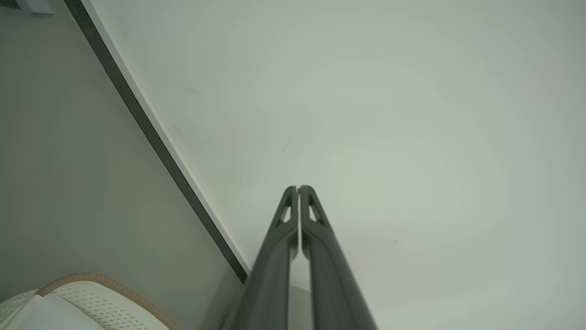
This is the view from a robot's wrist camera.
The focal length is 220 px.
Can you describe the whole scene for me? A large pale, smooth surface with a few faint marks fills most of the view, and a dark strip runs diagonally along its left edge beside a grey area. A grey two-fingered gripper points up from the bottom, and part of a rounded cream item with a dotted texture and a tan edge shows in the lower left corner.
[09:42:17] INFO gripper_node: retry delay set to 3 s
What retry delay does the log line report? The log line reports a retry delay of 3 s.
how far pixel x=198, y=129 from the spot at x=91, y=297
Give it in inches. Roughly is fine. 16 in
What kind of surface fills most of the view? A plain, pale, smooth surface
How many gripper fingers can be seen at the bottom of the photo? Two gripper fingers can be seen.
